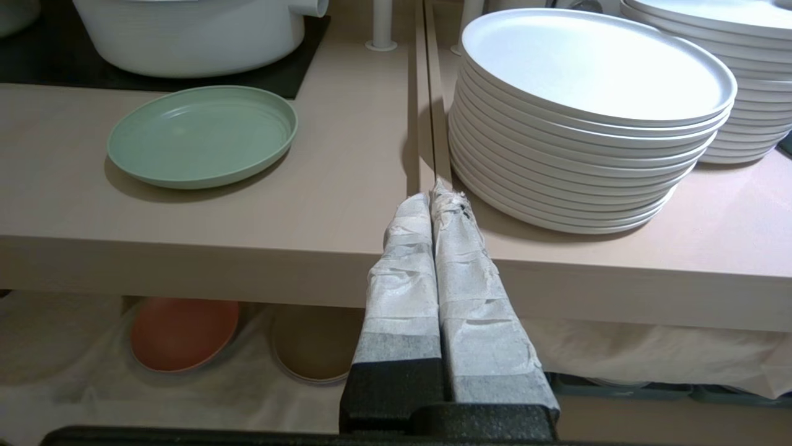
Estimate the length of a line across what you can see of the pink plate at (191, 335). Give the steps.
Real size ≈ 18.0 cm
Edge pixels: (130, 333), (234, 337)
Size in the image = √((234 - 130)² + (337 - 333)²) = 104 px
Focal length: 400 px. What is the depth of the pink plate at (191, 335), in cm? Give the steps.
Depth = focal length × real size / size in the image = 400 × 18.0 / 104 = 69.2 cm
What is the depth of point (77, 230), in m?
0.328
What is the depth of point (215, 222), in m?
0.341
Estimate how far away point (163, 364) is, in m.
0.667
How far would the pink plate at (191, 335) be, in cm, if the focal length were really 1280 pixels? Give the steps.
Depth = focal length × real size / size in the image = 1280 × 18.0 / 104 = 221.5 cm
